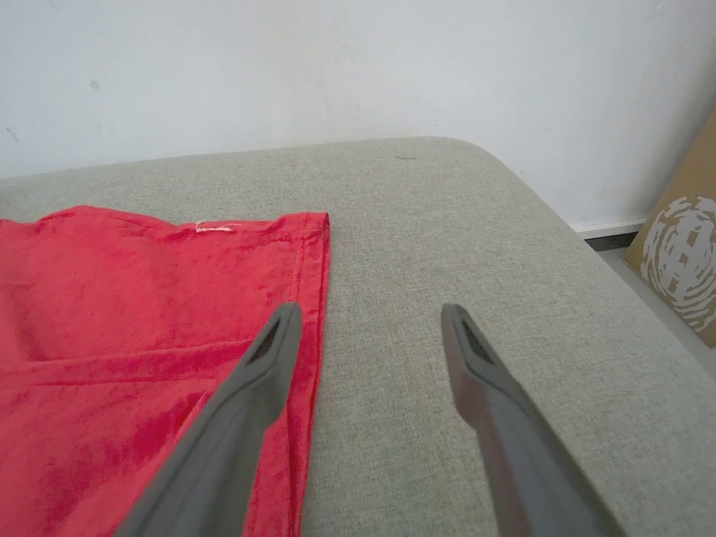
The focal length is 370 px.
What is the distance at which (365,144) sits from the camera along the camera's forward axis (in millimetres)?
411

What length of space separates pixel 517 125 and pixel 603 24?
0.166m

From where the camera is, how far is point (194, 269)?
0.233 m

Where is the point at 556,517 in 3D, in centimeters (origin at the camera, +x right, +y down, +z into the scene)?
(3.0, 3.8, 5.4)

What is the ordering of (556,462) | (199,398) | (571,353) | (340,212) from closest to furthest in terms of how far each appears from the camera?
(556,462), (199,398), (571,353), (340,212)

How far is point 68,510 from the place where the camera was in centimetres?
13.5

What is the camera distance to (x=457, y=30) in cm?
46.1

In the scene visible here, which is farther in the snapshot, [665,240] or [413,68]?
[665,240]

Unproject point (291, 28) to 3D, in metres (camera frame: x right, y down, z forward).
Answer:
(-0.079, -0.286, 0.435)

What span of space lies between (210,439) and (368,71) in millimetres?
509

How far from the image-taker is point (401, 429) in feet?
0.550

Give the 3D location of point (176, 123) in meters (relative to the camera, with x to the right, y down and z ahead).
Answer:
(-0.240, -0.192, 0.490)

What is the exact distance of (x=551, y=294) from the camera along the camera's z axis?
0.762 feet

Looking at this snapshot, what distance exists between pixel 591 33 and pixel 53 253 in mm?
656

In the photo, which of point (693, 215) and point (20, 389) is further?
point (693, 215)

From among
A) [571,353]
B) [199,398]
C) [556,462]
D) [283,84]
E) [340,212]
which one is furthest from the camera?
[283,84]

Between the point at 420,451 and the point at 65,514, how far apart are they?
13.9 cm

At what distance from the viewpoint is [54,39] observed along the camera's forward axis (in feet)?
1.328

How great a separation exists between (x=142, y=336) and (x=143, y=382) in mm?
31

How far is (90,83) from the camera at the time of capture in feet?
1.446

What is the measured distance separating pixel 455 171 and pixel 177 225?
0.251 m

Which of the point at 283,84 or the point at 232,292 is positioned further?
the point at 283,84

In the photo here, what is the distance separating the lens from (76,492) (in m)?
0.139
